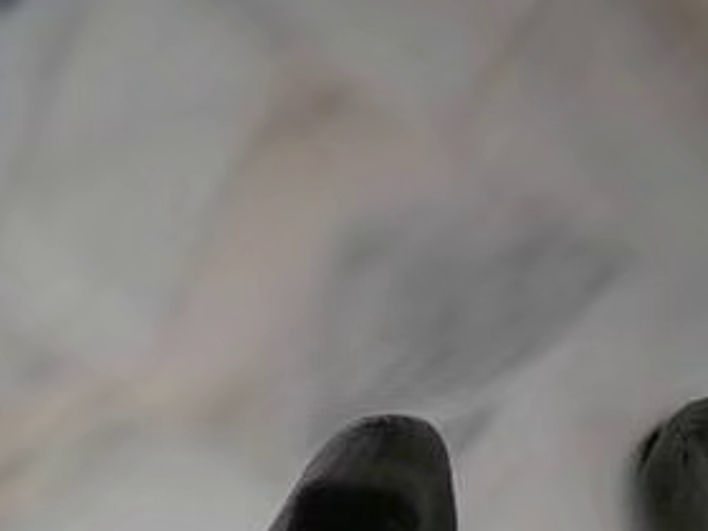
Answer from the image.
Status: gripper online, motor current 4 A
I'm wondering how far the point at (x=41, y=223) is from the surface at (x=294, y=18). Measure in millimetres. 241
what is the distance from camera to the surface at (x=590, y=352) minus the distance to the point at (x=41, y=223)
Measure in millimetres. -160
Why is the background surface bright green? It isn't green; the surface is pale grey with some brownish patches.
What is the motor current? The motor current is 4 A.
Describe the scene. A blurry, pale surface with grey and brownish patches, possibly a marbled floor, fills the view. Two dark, rounded gripper fingertips poke in from the bottom and the lower right corner.
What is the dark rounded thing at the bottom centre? It looks like one of the gripper's fingertips.
